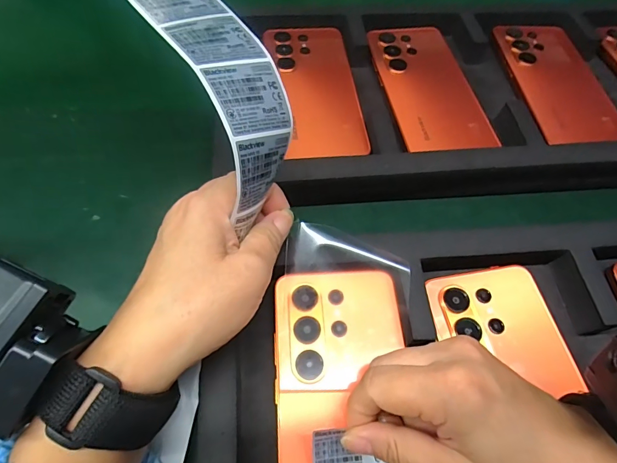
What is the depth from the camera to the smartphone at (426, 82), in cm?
33.7
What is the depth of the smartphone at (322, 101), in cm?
33.2
